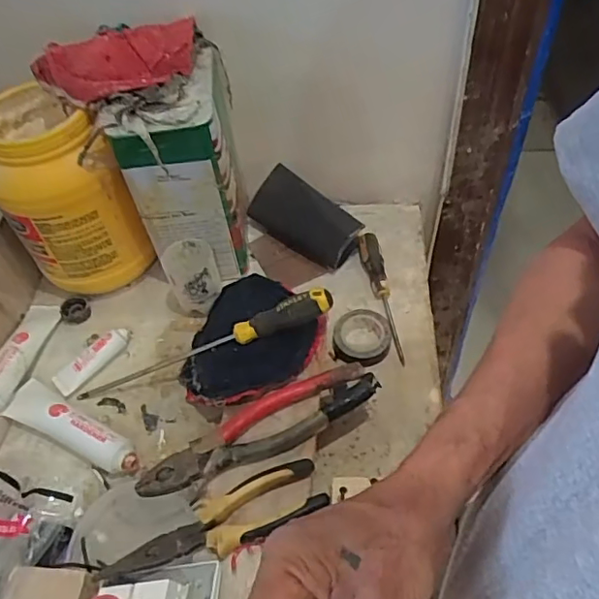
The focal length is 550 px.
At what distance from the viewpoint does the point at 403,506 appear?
0.944 ft

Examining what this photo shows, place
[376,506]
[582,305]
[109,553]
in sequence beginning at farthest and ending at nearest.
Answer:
[109,553]
[582,305]
[376,506]

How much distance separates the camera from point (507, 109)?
26.50 inches

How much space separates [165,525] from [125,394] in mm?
159

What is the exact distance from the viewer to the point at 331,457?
1.817ft

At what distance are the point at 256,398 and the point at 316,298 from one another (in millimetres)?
114

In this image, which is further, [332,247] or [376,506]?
[332,247]

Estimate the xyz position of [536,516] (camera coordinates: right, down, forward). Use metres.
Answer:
(0.111, 0.101, 0.259)

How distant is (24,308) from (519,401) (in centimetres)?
59.9

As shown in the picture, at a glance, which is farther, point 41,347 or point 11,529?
point 41,347

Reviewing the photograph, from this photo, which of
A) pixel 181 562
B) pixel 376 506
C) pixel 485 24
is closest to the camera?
pixel 376 506

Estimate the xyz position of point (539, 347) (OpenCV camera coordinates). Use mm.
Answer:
(154, 31, 356)

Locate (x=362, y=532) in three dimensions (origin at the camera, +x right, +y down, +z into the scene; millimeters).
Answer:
(32, 116, 276)

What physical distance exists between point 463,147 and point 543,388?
0.455 meters

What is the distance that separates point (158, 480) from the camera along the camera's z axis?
490 mm

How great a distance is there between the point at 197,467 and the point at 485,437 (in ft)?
0.886

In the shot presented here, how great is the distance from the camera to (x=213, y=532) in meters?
0.449

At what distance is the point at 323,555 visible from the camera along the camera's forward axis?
271mm

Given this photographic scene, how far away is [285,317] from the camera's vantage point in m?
0.553

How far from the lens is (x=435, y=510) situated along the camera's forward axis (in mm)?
293

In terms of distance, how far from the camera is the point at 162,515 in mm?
525

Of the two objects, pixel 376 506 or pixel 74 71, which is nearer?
pixel 376 506

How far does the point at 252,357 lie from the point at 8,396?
26.9 centimetres
